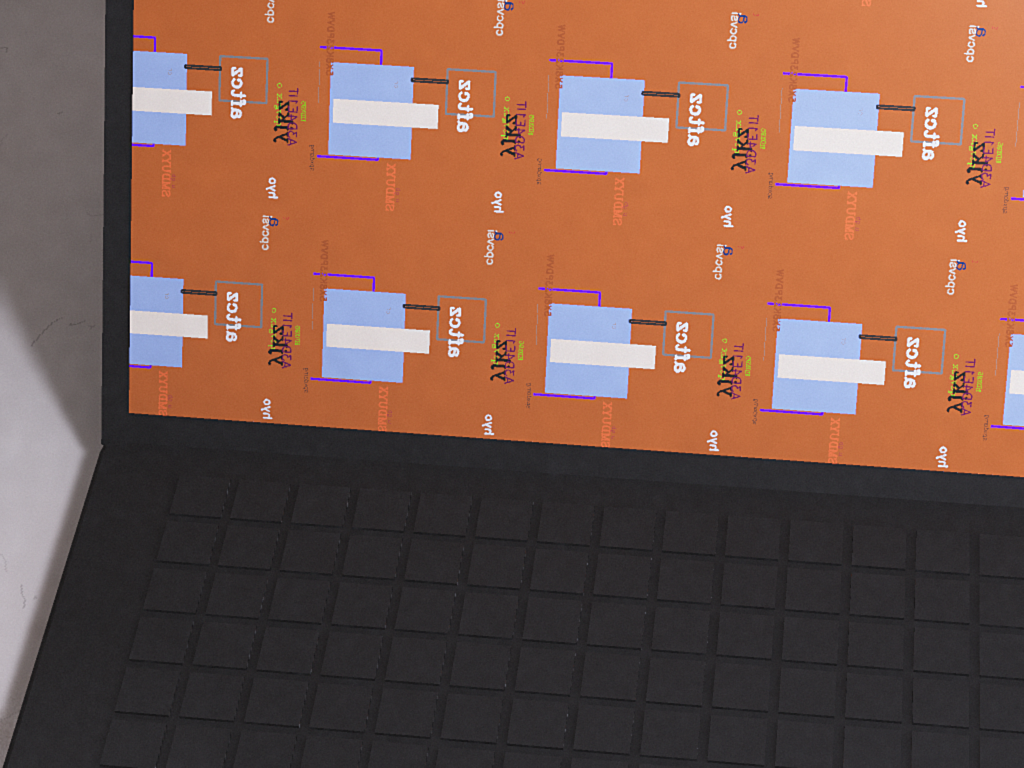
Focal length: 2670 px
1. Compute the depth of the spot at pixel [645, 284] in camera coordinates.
~81.3 centimeters
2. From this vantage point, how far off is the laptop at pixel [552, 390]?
~82.4 centimeters
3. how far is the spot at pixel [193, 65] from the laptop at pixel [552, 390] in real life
~14.8 centimeters
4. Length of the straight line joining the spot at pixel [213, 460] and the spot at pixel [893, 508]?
~21.2 centimeters
